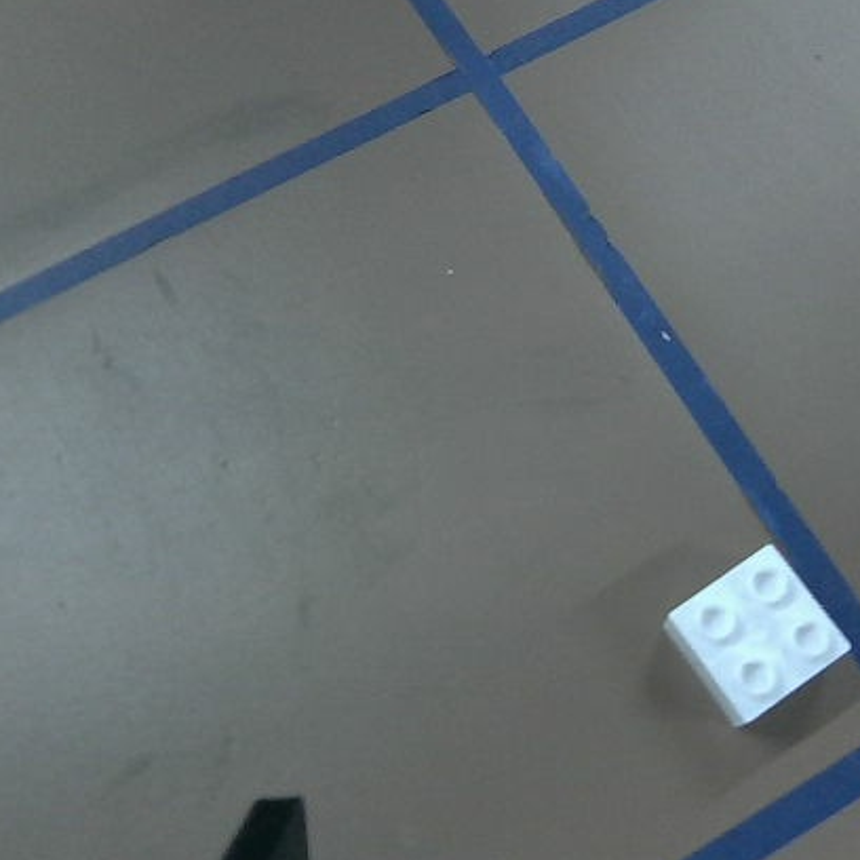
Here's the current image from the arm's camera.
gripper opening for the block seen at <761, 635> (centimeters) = 3.4
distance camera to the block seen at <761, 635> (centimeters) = 23.8
